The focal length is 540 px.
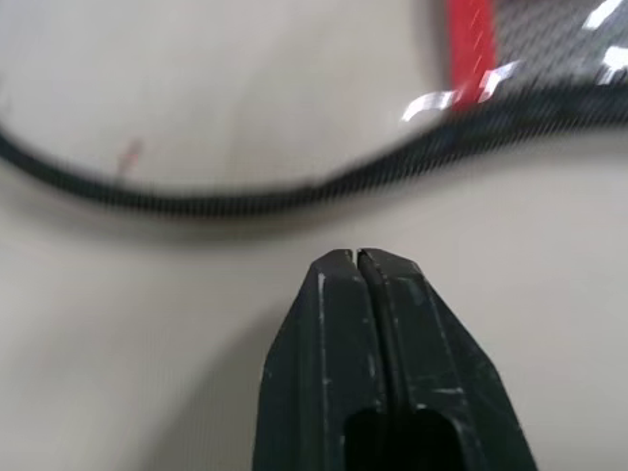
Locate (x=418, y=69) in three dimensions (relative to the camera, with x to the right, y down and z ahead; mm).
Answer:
(25, -40, 127)

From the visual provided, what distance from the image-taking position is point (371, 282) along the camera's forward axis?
0.258ft

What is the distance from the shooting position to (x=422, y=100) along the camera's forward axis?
12.4 centimetres

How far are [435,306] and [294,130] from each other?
0.215 ft

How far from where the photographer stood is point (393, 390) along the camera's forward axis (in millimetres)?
63

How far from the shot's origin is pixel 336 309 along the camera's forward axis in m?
0.072

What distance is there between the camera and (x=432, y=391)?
6.3 cm

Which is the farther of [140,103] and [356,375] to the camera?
[140,103]

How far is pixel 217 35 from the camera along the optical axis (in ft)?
0.454

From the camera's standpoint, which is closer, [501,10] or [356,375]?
[356,375]

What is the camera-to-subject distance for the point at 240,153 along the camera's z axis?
0.409 feet

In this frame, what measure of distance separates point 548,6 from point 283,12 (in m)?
0.065

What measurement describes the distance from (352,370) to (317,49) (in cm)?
9.4

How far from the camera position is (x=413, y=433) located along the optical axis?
6.2 cm

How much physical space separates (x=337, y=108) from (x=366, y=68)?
0.013 metres

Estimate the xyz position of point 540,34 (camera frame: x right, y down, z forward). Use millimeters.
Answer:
(52, -47, 122)

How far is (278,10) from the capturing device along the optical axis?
13.9cm

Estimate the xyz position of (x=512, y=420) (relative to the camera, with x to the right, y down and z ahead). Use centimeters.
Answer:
(2.3, 2.1, 6.2)

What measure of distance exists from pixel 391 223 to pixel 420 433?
0.191 feet

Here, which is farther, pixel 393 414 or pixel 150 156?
pixel 150 156
